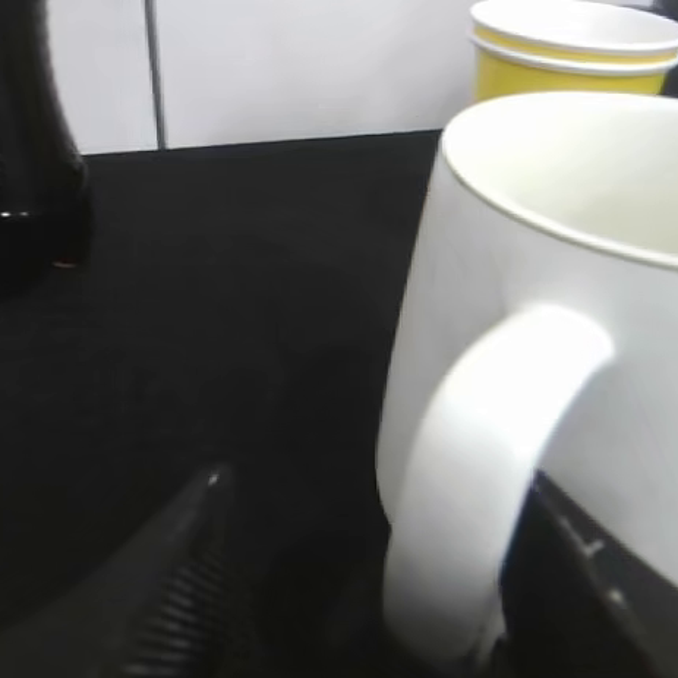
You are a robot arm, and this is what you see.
> Tell me the horizontal and vertical moves to align the end effector with the handle located at (x=500, y=403).
right by 17mm / up by 33mm
> Quick one: fingertip distance to the white cup located at (x=609, y=328)?
approx. 52mm
